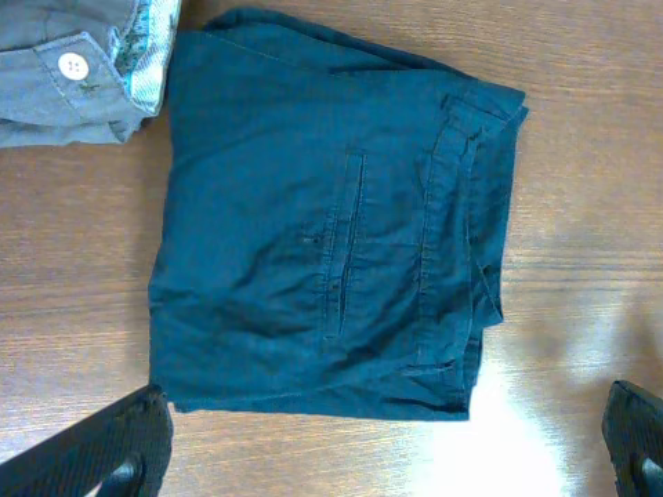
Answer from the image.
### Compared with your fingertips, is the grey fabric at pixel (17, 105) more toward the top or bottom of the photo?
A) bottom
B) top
B

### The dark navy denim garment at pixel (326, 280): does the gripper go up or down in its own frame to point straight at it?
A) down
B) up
A

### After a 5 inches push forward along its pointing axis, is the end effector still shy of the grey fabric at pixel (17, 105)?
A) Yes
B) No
A

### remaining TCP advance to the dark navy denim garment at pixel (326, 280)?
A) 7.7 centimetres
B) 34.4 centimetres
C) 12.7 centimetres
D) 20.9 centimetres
D

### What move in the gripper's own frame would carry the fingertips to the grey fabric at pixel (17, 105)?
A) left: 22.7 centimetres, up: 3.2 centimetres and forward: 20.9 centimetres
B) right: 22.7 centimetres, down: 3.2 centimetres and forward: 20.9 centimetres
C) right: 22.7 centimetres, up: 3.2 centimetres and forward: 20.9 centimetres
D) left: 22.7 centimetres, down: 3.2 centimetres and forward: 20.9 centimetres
A

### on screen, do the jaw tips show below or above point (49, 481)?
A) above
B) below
A

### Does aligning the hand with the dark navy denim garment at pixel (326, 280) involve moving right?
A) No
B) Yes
A

